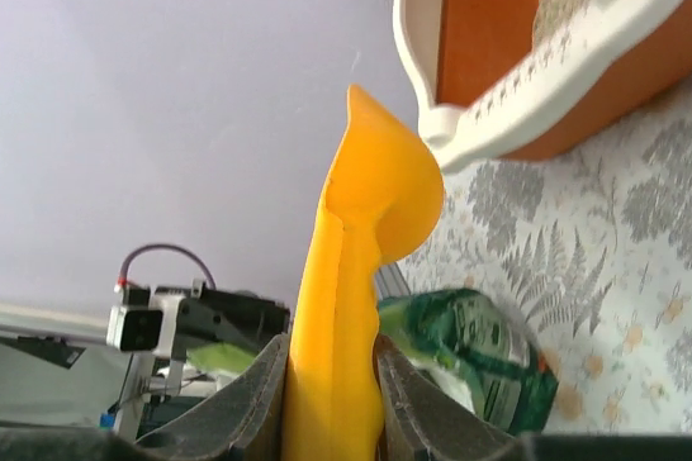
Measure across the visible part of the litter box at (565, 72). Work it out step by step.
True size ≈ 22.7 cm
Edge pixels: (407, 72), (688, 72)
Size in pixels = 688 − 407 = 281 px
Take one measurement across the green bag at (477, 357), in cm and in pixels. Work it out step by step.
True size ≈ 15.6 cm
Edge pixels: (415, 295), (544, 424)
Size in pixels = √((544 − 415)² + (424 − 295)²) = 182 px
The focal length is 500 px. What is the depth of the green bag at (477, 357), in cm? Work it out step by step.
Distance from the camera = focal length × true size / size in pixels = 500 × 15.6 / 182 = 42.9 cm
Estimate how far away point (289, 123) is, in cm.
80.5
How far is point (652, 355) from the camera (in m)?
0.342
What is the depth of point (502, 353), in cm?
42.9
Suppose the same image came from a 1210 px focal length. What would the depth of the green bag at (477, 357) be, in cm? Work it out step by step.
Distance from the camera = focal length × true size / size in pixels = 1210 × 15.6 / 182 = 103.7 cm
